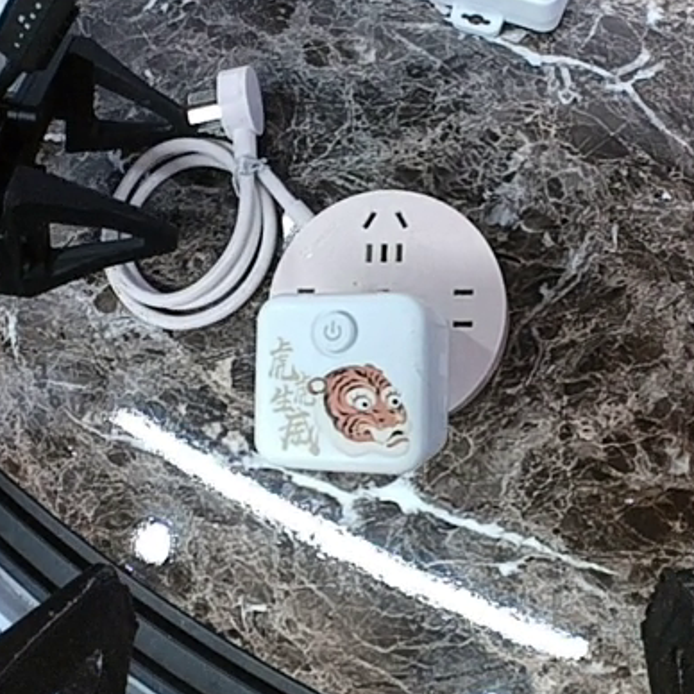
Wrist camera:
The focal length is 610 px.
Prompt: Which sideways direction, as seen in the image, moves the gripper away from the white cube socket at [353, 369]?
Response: right

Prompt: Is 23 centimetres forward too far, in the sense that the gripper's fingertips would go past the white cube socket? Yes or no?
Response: yes

